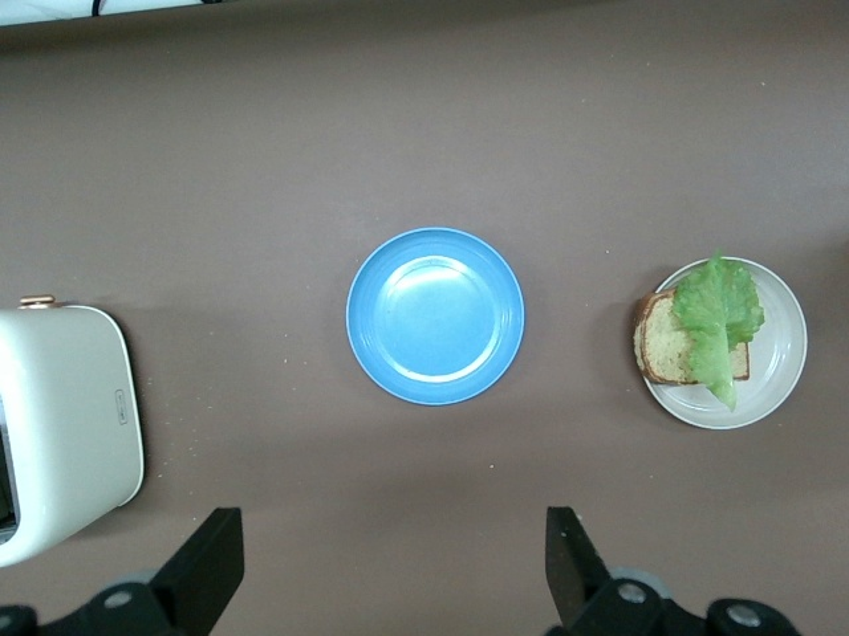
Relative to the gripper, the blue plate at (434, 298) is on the right.
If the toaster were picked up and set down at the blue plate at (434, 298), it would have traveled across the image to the right.
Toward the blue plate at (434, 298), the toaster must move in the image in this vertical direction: up.
